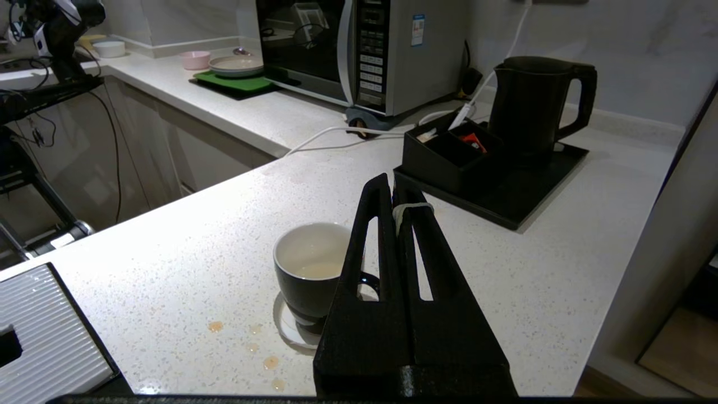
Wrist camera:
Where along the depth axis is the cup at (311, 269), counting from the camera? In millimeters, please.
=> 393 mm.
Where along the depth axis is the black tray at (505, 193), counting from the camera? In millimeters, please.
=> 626 mm.
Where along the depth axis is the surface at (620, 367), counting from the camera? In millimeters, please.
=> 1077 mm.
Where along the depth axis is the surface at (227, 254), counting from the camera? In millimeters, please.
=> 502 mm.
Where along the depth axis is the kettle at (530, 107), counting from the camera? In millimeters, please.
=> 654 mm.
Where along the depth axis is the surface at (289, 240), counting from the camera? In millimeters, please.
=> 386 mm.
